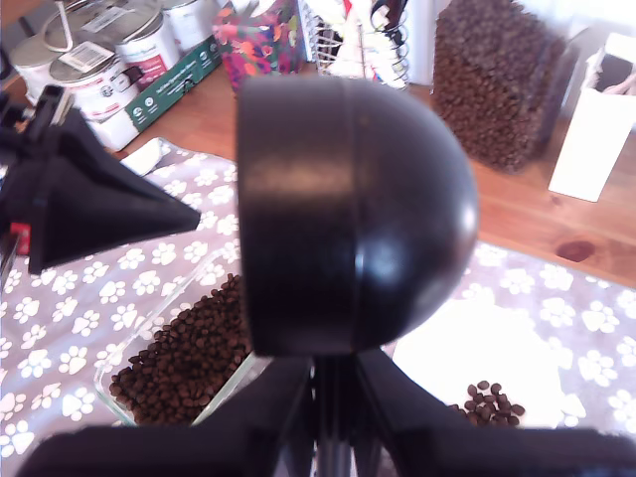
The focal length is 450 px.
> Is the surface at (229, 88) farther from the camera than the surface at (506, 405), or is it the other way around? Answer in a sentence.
As for the surface at (229, 88) and the surface at (506, 405), the farther away is the surface at (229, 88).
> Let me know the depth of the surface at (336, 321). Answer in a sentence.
Looking through the camera, the surface at (336, 321) is about 66 mm away.
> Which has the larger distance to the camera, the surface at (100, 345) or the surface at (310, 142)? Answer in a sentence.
Of the two, the surface at (100, 345) and the surface at (310, 142), the farther is the surface at (100, 345).
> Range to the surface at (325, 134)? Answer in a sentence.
Along the camera's viewing axis, the surface at (325, 134) is 63 mm out.
